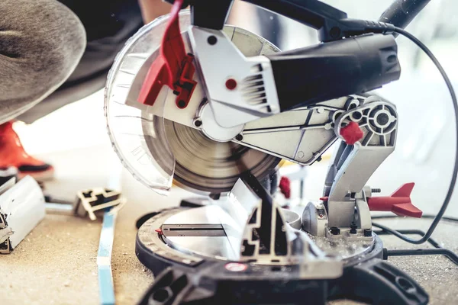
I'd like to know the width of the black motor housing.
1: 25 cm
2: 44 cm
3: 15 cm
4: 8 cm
4
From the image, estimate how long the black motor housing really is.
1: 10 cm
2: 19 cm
2
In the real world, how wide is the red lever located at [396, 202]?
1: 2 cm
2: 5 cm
2
